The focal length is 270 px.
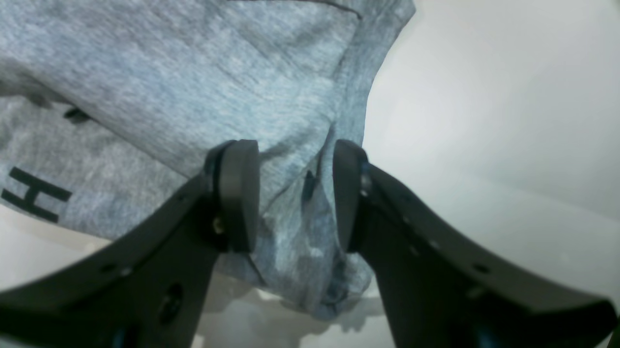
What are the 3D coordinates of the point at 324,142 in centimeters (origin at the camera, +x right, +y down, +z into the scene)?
(0.8, -1.8, 14.8)

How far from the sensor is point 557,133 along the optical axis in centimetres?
19.6

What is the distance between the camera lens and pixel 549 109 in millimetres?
193

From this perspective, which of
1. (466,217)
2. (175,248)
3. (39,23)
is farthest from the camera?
(466,217)

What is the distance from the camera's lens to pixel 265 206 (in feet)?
0.46

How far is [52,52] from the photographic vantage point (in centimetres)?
12.5

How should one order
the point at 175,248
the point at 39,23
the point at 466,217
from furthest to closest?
the point at 466,217 → the point at 39,23 → the point at 175,248

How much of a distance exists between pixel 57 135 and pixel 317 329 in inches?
7.27

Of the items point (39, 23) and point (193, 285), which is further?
point (39, 23)

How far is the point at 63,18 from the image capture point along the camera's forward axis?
130 millimetres

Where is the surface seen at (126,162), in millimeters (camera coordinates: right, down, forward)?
(-99, -7, 142)

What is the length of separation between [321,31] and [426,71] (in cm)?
7.1

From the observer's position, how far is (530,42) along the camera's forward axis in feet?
0.60

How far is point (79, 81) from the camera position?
12.7 centimetres

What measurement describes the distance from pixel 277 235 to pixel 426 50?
14.7 cm

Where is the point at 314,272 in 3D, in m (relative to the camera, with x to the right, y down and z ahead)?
(0.002, 0.057, 0.153)

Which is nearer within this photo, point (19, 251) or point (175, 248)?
point (175, 248)

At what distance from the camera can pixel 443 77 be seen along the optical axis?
173 mm

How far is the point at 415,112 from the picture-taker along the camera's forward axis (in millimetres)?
170

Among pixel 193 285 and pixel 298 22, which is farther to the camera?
pixel 298 22

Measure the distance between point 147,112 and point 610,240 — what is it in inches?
13.95

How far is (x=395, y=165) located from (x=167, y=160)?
0.13 metres

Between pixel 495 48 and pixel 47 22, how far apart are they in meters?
0.26
